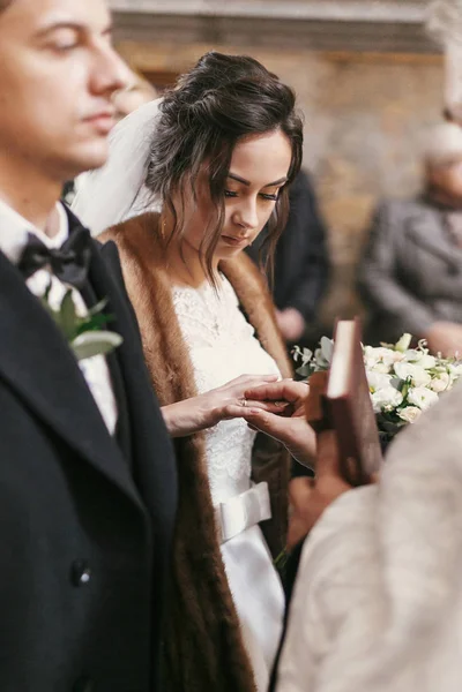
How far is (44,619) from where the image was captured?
900mm

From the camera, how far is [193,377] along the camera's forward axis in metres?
1.30

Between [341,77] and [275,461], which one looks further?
[341,77]

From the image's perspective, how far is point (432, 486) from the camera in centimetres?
71

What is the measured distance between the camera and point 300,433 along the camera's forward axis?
1.24m

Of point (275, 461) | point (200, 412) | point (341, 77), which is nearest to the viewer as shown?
point (200, 412)

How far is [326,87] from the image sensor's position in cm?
246

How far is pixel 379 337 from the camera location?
2.67m

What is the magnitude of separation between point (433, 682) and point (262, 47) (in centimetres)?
165

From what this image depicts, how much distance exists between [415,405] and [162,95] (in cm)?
64

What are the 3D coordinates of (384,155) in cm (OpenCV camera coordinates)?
(58, -72, 320)

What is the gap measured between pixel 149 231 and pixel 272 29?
105 cm

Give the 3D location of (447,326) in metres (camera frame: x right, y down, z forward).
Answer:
(0.66, -0.06, 2.58)

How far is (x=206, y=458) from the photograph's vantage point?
4.32 feet

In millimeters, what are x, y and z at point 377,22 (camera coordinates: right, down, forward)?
(419, -930, 2439)

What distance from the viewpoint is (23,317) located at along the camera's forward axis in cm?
86

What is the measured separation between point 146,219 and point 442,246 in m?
1.83

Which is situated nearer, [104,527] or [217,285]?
[104,527]

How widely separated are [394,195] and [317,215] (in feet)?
3.46

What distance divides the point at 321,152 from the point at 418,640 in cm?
238

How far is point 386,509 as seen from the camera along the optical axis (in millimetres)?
724

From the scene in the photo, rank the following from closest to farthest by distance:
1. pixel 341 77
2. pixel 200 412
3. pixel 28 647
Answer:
pixel 28 647 < pixel 200 412 < pixel 341 77
